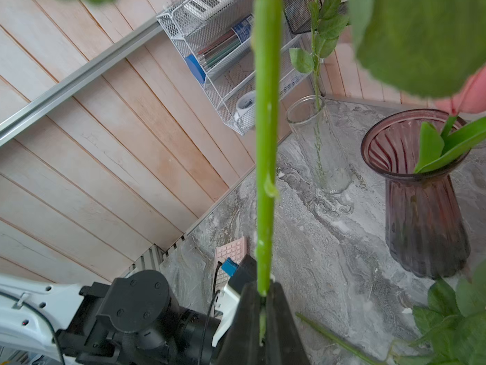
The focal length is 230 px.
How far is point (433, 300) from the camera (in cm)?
31.1
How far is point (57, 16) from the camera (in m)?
0.463
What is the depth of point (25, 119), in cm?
46.7
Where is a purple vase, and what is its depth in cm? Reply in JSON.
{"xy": [426, 235], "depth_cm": 29.1}
